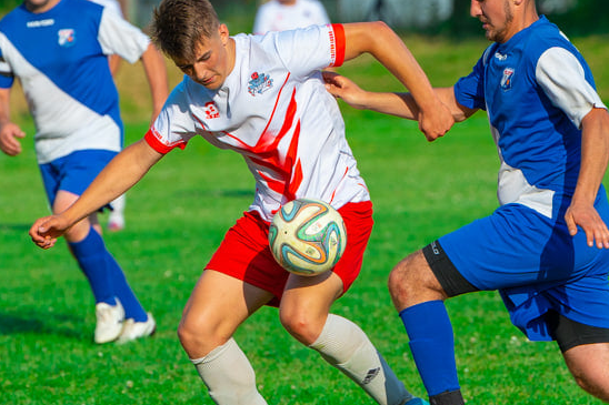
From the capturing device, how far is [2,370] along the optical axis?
615 inches

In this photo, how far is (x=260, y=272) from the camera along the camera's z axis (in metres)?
10.6

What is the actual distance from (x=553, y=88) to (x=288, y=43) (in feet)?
4.55

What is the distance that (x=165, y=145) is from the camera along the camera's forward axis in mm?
10674

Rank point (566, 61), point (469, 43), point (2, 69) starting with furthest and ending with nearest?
point (469, 43)
point (2, 69)
point (566, 61)

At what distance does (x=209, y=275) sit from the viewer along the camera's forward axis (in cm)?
1057

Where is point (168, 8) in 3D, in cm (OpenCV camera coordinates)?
(-52, -74, 972)

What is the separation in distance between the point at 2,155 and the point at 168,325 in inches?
1287

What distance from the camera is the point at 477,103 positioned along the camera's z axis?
10.8 metres

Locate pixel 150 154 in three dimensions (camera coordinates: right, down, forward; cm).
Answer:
(-65, -20, 1076)

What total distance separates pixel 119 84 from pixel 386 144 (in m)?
21.1

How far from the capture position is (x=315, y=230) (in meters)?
9.89

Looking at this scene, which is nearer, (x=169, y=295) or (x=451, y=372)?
(x=451, y=372)

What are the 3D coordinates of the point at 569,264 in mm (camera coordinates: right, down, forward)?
(1004, 236, 9708)

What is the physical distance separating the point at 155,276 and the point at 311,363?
661cm

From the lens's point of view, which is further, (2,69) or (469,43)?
(469,43)

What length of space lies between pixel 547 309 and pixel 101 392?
4.79 meters

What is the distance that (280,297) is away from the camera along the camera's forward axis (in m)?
10.7

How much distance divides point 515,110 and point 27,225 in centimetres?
2046

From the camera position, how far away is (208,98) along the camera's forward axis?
10.3m

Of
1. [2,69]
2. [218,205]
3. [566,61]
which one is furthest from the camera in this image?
[218,205]

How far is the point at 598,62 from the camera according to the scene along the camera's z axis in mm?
67448

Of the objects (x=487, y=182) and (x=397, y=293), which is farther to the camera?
(x=487, y=182)
